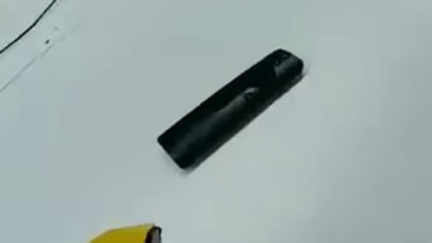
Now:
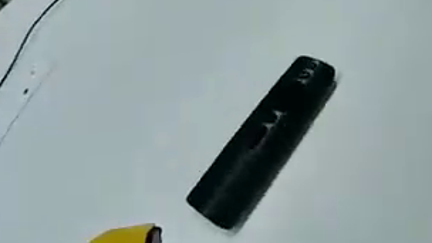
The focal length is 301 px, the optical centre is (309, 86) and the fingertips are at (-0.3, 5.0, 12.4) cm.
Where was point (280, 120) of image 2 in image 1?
[247, 93]
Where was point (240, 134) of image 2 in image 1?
[213, 99]
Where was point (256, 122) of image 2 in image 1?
[228, 93]
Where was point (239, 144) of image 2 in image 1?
[209, 106]
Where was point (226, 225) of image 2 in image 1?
[183, 165]
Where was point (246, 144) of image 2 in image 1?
[215, 107]
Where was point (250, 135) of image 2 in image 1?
[220, 101]
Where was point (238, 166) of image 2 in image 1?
[204, 122]
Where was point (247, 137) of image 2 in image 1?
[218, 102]
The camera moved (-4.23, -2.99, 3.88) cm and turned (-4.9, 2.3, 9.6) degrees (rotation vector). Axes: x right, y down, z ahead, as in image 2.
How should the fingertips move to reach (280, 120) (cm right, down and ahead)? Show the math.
Match in image 1: (247, 93)
Lens distortion: small
Corrected for the turn = (247, 93) rotated by (4.9, -2.3, -9.6) degrees = (234, 79)
Disparity in x = 234 - 280 = -46 px
Pixels from centre = 234 - 309 = -75 px
Depth = (focal length × move right - pixels from centre × move ahead) / disparity = (301 × (-4.23) - (-75) × 3.88) / (-46) = (-1273.23 - (-291)) / (-46) = -982.23 / (-46) = 21.4 cm
Right of the camera = (x - centre x) × depth / focal length = (280 - 309) × 21.4 / 301 = -2.1 cm
Down from the camera = (y - centre y) × depth / focal length = (120 - 86) × 21.4 / 301 = 2.4 cm
Offset = (right, down, depth) - fingertips = (-2.1, 2.4, 21.4) - (-0.3, 5.0, 12.4) = (-1.8, -2.6, 9.0) cm
If I closed now, would that point be between the fingertips? no
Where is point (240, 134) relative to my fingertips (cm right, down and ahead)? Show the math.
Match in image 1: (213, 99)
Lens distortion: small
Corrected for the turn = (213, 99) rotated by (4.9, -2.3, -9.6) degrees = (201, 90)
Disparity in y = 90 - 134 = -44 px
Pixels from centre = 90 - 86 = 4 px
Depth = (focal length × move down - pixels from centre × move ahead) / disparity = (301 × (-2.99) - 4 × 3.88) / (-44) = (-899.99 - 15.52) / (-44) = -915.51 / (-44) = 20.8 cm
Right of the camera = (x - centre x) × depth / focal length = (240 - 309) × 20.8 / 301 = -4.8 cm
Down from the camera = (y - centre y) × depth / focal length = (134 - 86) × 20.8 / 301 = 3.3 cm
Offset = (right, down, depth) - fingertips = (-4.8, 3.3, 20.8) - (-0.3, 5.0, 12.4) = (-4.5, -1.7, 8.4) cm
If I closed now, would that point be between the fingertips? no
